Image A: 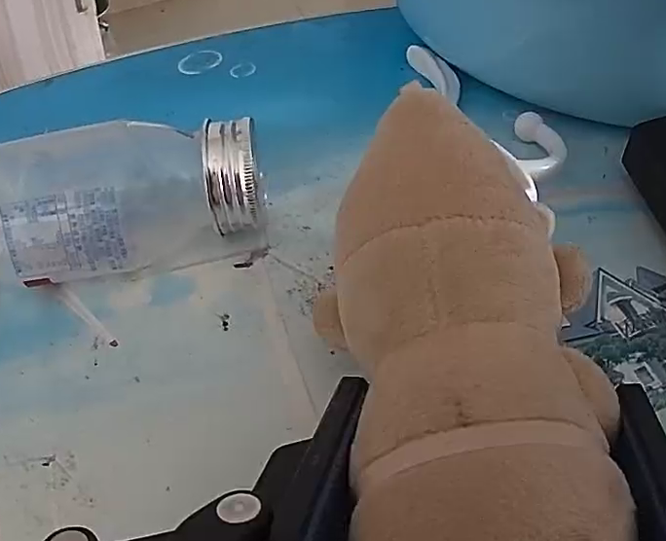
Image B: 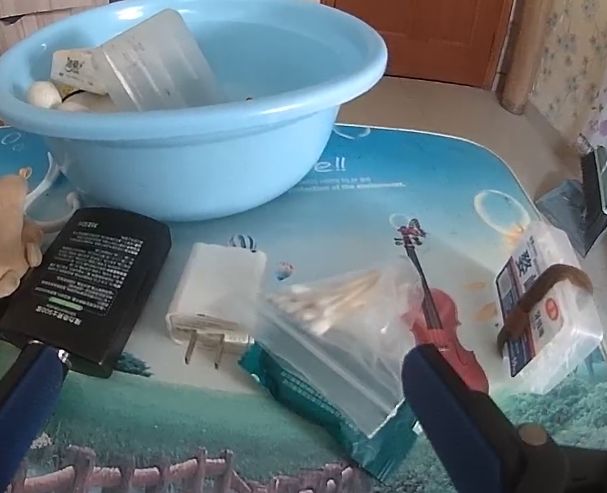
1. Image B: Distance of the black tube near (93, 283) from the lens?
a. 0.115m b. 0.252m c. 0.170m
c
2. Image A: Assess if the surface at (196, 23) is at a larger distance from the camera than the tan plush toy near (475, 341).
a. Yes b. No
a
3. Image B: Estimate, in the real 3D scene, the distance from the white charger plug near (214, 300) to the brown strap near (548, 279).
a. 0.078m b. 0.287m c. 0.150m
c
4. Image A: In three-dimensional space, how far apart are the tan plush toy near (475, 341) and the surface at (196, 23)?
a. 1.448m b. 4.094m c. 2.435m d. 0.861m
a
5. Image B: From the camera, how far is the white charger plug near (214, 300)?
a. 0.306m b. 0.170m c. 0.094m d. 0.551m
b
